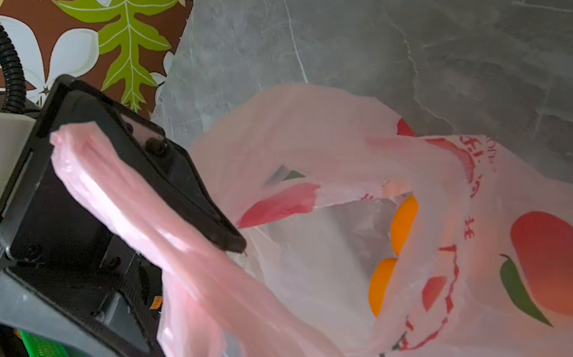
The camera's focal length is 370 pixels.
- pixel (x=134, y=74) distance from lens: 69.8 centimeters
- pixel (x=17, y=293) depth (from camera): 12.5 centimeters
- pixel (x=97, y=102) or pixel (x=519, y=13) in front: pixel (x=97, y=102)
- pixel (x=69, y=239)–pixel (x=420, y=111) distance: 35.5 centimeters
- viewer distance to pixel (x=420, y=111): 41.3 centimeters
- camera range to pixel (x=36, y=279): 13.1 centimeters
- depth reading for pixel (x=69, y=239): 15.2 centimeters
